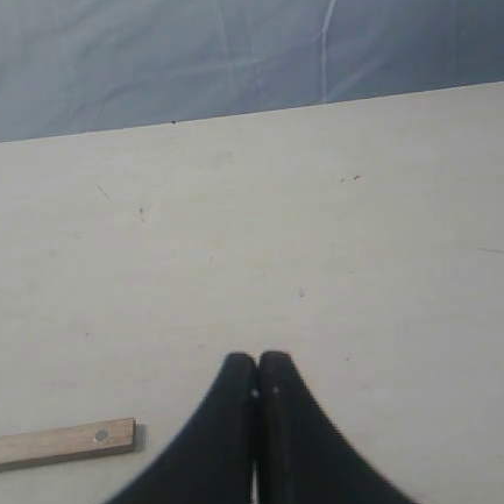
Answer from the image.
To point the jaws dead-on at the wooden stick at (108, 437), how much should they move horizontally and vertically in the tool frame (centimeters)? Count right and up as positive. (-8.3, -14.2)
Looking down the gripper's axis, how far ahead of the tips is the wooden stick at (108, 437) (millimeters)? 166
